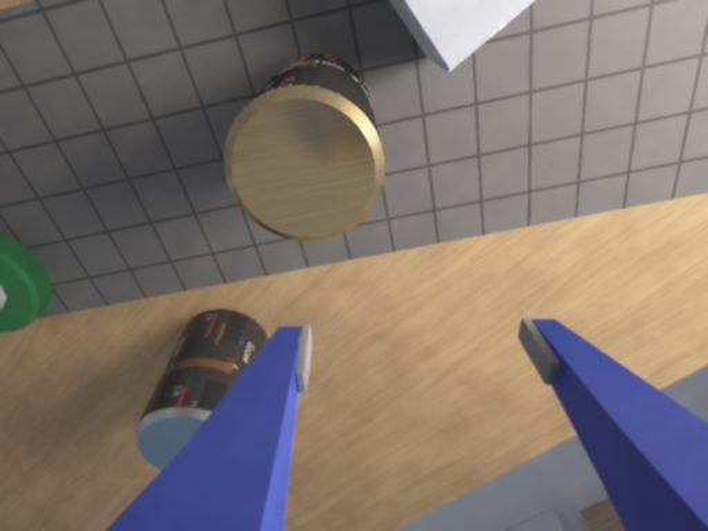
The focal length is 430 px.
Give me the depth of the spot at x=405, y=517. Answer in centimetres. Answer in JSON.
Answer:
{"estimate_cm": 53.9}
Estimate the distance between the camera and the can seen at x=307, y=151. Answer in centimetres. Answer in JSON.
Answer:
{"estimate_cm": 16.7}
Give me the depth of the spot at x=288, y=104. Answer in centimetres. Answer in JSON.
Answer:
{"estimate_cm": 15.8}
